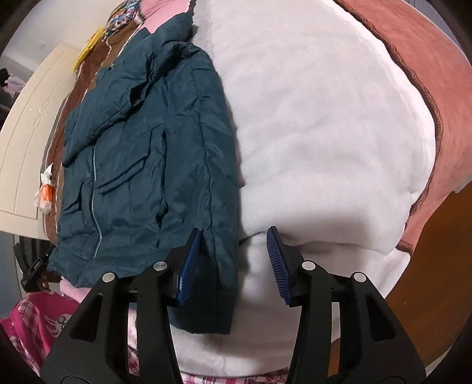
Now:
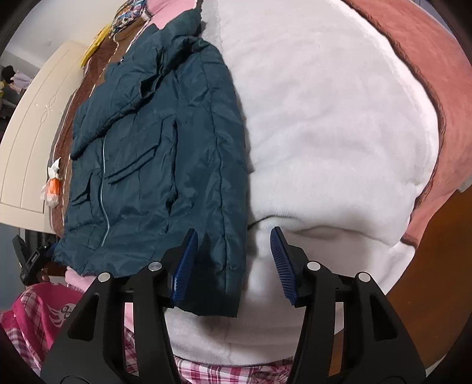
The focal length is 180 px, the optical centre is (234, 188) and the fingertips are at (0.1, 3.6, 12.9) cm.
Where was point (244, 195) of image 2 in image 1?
[234, 211]
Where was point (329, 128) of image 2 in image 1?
[323, 140]
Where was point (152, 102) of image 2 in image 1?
[141, 110]
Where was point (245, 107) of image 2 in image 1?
[235, 117]
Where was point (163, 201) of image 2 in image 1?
[153, 215]
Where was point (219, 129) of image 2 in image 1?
[208, 141]
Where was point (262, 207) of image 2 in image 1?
[254, 223]
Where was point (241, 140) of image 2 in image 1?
[230, 153]
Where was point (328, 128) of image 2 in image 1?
[321, 140]
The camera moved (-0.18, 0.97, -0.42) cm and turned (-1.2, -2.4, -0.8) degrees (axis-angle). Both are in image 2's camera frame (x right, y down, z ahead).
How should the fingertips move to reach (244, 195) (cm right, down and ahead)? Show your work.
Same point in image 1: (234, 211)
Lens distortion: small
Without the rotation = (234, 211) rotated by (1.2, 2.4, 0.8) degrees = (241, 207)
Disparity in y = 207 - 195 = 12 px
Pixels from centre = 207 - 188 = 19 px
Depth = (focal length × move down - pixels from centre × move ahead) / disparity = (180 × 0.97 - 19 × (-0.42)) / 12 = (174.6 - (-7.98)) / 12 = 182.58 / 12 = 15.2 cm
Right of the camera = (x - centre x) × depth / focal length = (244 - 234) × 15.2 / 180 = 0.8 cm
Down from the camera = (y - centre y) × depth / focal length = (195 - 188) × 15.2 / 180 = 0.6 cm
From the fingertips = (right, down, depth) - fingertips = (0.8, 0.6, 15.2) - (0.1, 3.6, 12.9) = (0.7, -3.0, 2.3) cm
Would closing now pinch that exact spot? no
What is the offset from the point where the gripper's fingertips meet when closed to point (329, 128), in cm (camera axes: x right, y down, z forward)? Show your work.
Same point in image 1: (323, 140)
Lens distortion: too large to triangulate
Depth ≈ 13.6 cm
Right of the camera ≈ 8.4 cm
Down from the camera ≈ -5.3 cm
From the fingertips = (right, down, depth) - fingertips = (8.4, -5.3, 13.6) - (0.1, 3.6, 12.9) = (8.3, -8.9, 0.7) cm
Would closing now pinch that exact spot? no
